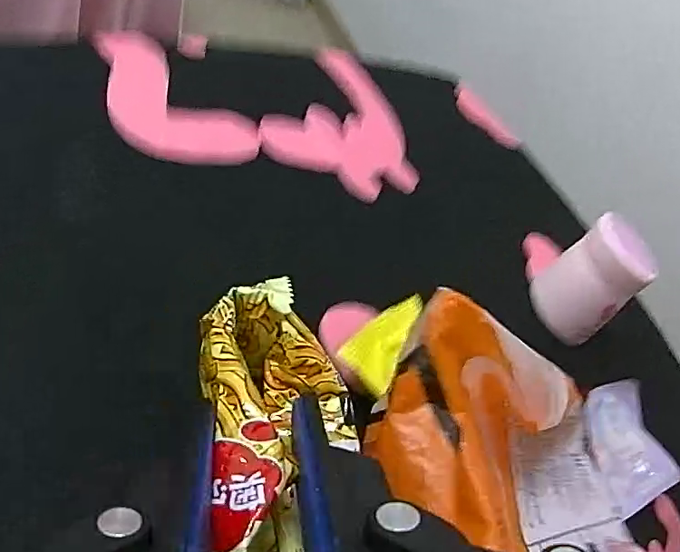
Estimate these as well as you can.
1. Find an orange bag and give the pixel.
column 454, row 429
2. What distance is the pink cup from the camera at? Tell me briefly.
Somewhere near 30.0 centimetres.
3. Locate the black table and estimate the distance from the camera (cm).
column 39, row 210, 19.0 centimetres
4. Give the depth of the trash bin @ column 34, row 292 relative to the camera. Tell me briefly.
I'd need a view that shows the trash bin, and this one doesn't.
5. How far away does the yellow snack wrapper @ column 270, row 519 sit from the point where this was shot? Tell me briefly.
I'd say 10.1 centimetres.
